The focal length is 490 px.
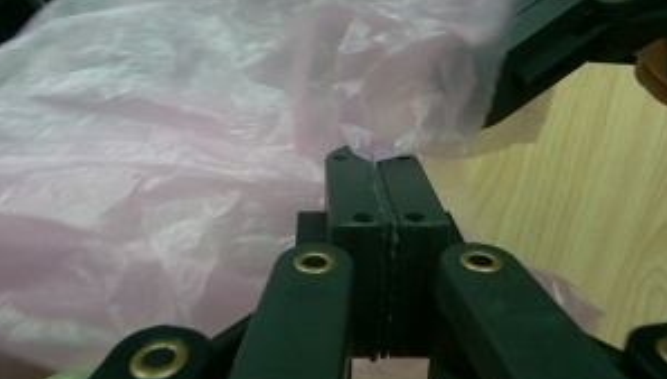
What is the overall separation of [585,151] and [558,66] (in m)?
0.287

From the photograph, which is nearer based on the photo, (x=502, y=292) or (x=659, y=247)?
(x=502, y=292)

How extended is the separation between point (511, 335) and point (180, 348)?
0.040m

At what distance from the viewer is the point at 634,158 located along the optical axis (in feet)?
1.198

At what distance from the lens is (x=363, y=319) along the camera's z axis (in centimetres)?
8.5

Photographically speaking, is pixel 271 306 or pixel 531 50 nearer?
pixel 271 306

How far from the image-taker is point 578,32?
0.432 ft

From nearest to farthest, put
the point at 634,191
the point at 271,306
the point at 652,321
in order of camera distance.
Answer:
1. the point at 271,306
2. the point at 652,321
3. the point at 634,191

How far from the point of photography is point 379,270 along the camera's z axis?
0.083 m

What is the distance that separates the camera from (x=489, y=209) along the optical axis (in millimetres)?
373

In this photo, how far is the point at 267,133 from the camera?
0.454 ft

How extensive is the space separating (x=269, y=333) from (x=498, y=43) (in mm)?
87

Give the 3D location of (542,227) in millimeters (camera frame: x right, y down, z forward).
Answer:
(149, 27, 348)

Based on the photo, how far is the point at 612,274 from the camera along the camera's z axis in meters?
0.309

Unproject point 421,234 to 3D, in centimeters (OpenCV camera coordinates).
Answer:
(1.5, 0.7, 8.1)

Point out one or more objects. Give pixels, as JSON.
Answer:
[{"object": "bag", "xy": [191, 113]}]

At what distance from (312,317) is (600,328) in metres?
0.285

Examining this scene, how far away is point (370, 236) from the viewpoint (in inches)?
3.19
